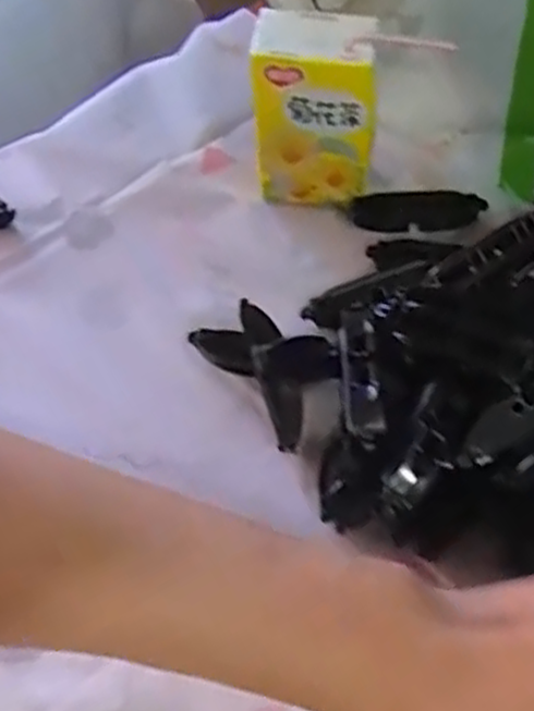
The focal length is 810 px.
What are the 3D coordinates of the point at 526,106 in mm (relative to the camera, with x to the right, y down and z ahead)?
(154, -147, 472)

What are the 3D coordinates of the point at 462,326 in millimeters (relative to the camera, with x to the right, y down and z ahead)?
(96, -14, 393)

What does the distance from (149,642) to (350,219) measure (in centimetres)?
30.3

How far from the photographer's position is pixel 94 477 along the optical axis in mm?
275

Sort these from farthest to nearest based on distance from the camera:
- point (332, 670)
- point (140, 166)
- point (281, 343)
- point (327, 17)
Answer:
point (140, 166) → point (327, 17) → point (281, 343) → point (332, 670)

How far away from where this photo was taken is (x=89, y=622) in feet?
0.844

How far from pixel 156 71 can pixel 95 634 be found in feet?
1.375

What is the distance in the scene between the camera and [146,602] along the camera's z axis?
251 mm

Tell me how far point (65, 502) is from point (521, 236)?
0.261 m

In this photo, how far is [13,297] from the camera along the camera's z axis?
0.476m

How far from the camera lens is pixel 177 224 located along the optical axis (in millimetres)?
500

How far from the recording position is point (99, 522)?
0.856 feet

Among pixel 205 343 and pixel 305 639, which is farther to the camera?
pixel 205 343

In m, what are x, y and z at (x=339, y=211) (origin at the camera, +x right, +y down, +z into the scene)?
(0.045, -0.088, 0.496)

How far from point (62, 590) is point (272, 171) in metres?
0.308

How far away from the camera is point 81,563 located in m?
0.248

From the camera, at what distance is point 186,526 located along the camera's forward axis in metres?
0.267

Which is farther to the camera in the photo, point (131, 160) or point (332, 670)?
point (131, 160)

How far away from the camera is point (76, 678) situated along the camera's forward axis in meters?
0.357

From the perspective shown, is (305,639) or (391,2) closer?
(305,639)

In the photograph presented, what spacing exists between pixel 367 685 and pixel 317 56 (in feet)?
0.992

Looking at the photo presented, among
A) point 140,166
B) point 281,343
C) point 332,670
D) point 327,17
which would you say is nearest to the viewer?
point 332,670

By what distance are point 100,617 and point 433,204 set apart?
0.326m
